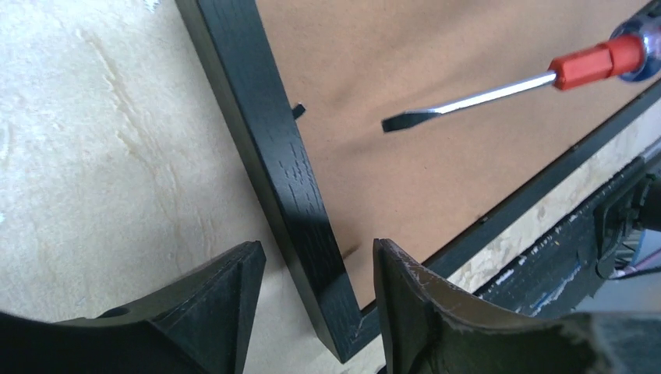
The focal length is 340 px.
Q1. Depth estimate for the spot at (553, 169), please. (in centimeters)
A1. From where the picture was taken, the spot at (553, 169) is about 25 centimeters away.

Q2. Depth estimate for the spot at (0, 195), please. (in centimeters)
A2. From where the picture was taken, the spot at (0, 195) is about 10 centimeters away.

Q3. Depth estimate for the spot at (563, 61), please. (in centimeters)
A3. From where the picture was taken, the spot at (563, 61) is about 11 centimeters away.

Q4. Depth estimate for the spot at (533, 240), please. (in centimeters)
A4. From where the picture was taken, the spot at (533, 240) is about 30 centimeters away.

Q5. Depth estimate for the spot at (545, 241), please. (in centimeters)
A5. From where the picture was taken, the spot at (545, 241) is about 31 centimeters away.

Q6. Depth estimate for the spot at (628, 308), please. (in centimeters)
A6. From where the picture was taken, the spot at (628, 308) is about 47 centimeters away.

